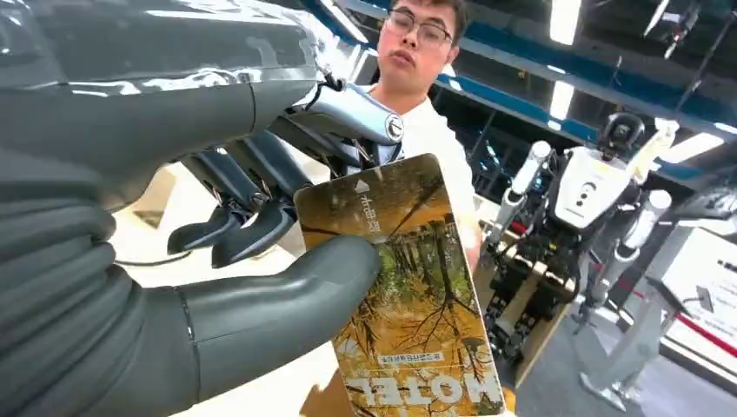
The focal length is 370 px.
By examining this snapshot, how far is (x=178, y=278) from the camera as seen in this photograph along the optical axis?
442 mm

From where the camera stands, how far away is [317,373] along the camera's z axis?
402mm

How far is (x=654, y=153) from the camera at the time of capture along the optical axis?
5.499 feet
